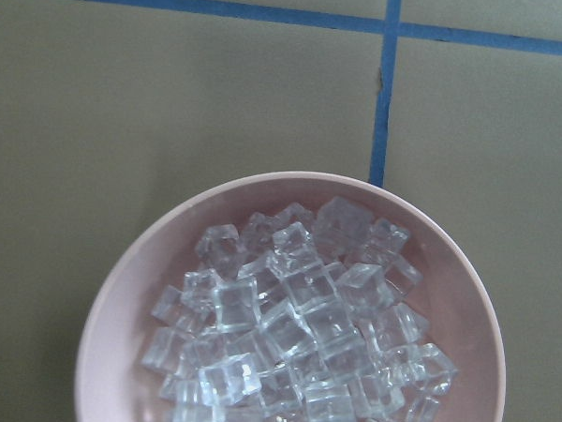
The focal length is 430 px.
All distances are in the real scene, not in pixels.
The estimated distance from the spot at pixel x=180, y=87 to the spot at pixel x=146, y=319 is one hundred fifty-four millimetres.
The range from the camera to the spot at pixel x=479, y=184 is three hundred nine millimetres.
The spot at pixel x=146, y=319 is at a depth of two hundred fifty millimetres.
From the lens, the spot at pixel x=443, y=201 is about three hundred eight millimetres away.
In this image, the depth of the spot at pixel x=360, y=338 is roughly two hundred thirty-eight millimetres.
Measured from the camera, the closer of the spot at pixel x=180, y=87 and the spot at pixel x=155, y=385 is the spot at pixel x=155, y=385.
